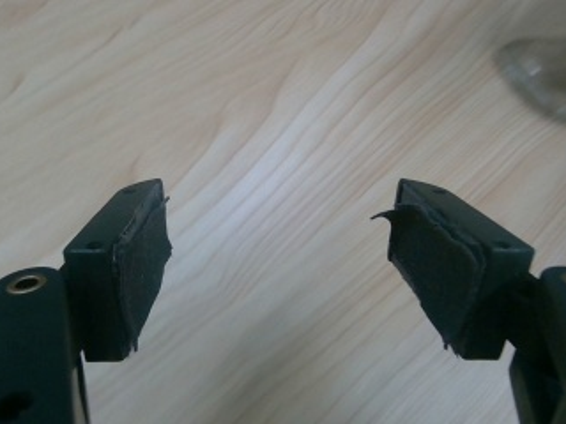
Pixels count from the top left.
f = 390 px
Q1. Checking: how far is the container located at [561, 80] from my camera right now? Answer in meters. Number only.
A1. 0.238

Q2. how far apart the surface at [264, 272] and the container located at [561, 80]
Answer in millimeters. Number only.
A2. 214

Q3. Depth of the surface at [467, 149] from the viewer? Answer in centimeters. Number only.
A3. 20.6

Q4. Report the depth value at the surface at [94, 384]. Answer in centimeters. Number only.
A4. 13.2

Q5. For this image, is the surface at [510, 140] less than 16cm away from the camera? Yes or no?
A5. no

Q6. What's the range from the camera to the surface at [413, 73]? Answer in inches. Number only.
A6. 9.3

